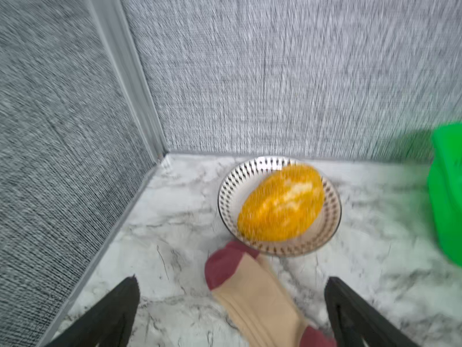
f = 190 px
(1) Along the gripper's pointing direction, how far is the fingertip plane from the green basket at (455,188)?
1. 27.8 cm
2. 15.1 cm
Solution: 2.
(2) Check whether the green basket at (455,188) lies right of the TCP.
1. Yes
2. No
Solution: 1.
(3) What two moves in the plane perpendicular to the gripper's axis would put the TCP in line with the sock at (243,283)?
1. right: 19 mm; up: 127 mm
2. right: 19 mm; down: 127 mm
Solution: 2.
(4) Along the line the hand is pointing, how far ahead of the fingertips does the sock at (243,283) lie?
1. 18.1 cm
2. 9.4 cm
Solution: 2.
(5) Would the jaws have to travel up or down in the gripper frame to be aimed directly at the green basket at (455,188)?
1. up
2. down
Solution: 2.
